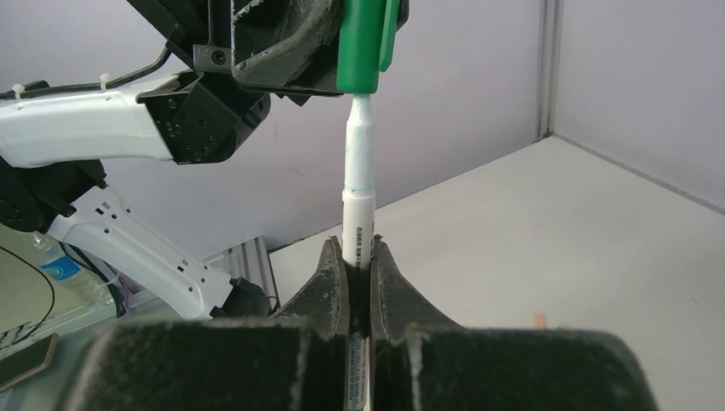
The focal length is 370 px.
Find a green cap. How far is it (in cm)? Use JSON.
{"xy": [368, 27], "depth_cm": 9.0}
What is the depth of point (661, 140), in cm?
65.7
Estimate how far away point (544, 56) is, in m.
0.802
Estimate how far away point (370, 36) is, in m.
0.091
